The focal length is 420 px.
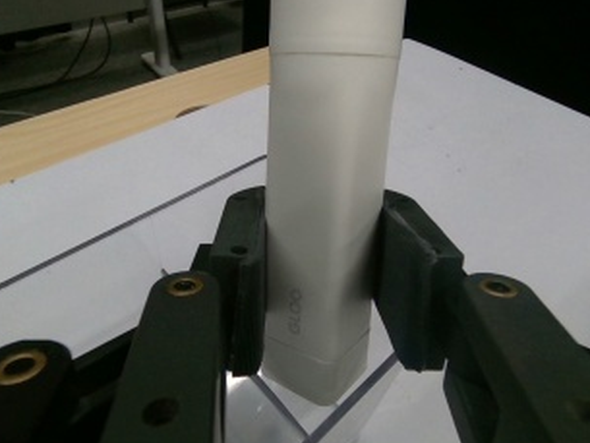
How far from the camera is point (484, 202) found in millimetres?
272

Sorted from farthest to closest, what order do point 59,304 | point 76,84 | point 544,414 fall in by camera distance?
point 76,84
point 59,304
point 544,414

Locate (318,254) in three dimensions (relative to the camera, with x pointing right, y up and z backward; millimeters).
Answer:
(5, -7, -87)

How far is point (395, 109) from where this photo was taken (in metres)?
0.343

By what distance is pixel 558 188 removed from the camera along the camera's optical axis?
29.0cm

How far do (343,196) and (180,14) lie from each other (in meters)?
2.287

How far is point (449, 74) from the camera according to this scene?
398 mm

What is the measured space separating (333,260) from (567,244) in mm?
225

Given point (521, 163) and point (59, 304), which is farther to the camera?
point (521, 163)

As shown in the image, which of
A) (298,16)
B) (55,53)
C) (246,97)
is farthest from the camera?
(55,53)

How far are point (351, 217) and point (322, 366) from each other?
0.113 ft

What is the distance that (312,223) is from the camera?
86 mm

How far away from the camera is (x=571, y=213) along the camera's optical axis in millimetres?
271

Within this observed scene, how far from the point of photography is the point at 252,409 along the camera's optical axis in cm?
16.7

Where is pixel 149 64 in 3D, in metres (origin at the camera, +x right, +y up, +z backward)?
(-0.568, 0.613, -1.627)

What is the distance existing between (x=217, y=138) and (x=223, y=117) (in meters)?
0.027

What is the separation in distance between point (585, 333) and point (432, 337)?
0.182m

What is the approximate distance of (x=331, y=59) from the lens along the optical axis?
7.7 centimetres

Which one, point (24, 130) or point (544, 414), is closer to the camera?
point (544, 414)

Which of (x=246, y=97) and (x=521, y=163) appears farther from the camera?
(x=246, y=97)

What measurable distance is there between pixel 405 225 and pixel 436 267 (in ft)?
0.044

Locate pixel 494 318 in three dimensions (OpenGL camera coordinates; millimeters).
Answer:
(29, -14, -61)

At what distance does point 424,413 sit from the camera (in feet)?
0.570
